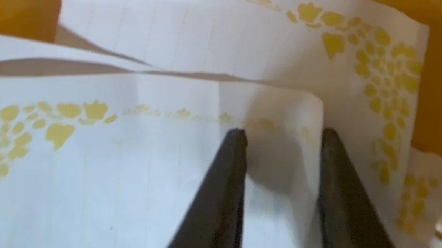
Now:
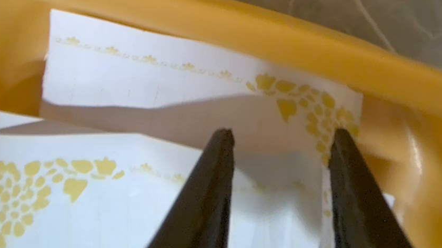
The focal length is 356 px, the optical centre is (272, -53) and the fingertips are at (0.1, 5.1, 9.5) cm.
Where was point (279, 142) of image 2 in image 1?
[321, 80]
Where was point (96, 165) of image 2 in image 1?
[84, 109]
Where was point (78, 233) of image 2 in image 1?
[61, 184]
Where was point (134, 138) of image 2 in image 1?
[131, 78]
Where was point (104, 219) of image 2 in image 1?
[93, 168]
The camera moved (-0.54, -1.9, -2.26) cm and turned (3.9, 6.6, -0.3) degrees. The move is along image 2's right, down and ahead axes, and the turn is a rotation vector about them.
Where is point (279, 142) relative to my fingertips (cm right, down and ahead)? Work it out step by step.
Same point in image 1: (321, 80)
Lens distortion: small, but non-square pixels can throw off triangulation
Depth by eye: about 10.4 cm
Right of the camera: about 0.2 cm
Down from the camera: about 5.3 cm
Offset = (right, down, depth) - fingertips = (0.2, 5.3, 10.4) - (0.1, 5.1, 9.5) = (0.1, 0.2, 0.9) cm
If I closed now, would that point be between the fingertips? maybe
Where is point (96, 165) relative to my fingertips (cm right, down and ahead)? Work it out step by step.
Same point in image 1: (84, 109)
Lens distortion: small
With the camera's turn undone = (84, 109) rotated by (-3.9, -6.6, 0.3) degrees = (19, 152)
Shift in x = 19 - 96 = -77 px
Pixels from centre = 19 - 272 = -253 px
Depth = (focal length * move right - pixels from centre * move ahead) / shift = (356 * (-0.54) - (-253) * (-2.26)) / (-77) = (-192.24 - 571.78) / (-77) = -764.02 / (-77) = 9.9 cm
Right of the camera: about -5.0 cm
Down from the camera: about 5.7 cm
Offset = (right, down, depth) - fingertips = (-5.0, 5.7, 9.9) - (0.1, 5.1, 9.5) = (-5.1, 0.6, 0.4) cm
If I closed now, would that point be between the fingertips? no
